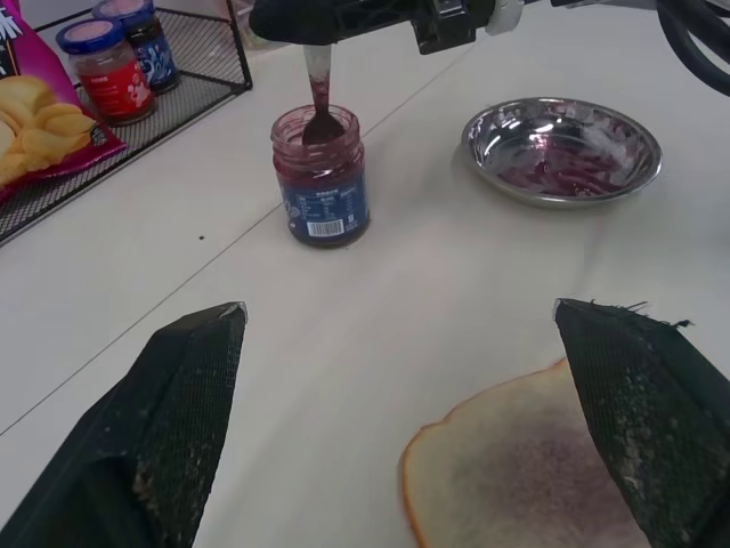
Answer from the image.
viewer distance to the point at (633, 492) (cm):
7
foreground pick, the point at (455, 66) vs the jam at (322, 175):
jam at (322, 175)
farther object (the spoon at (317, 101) | the point at (327, 509)):
spoon at (317, 101)
camera-to-point at (368, 299) distance (cm):
27
estimated depth of the point at (83, 202) (cm):
37
spatial distance the point at (430, 435) to the spoon at (317, 101) (cm):
19
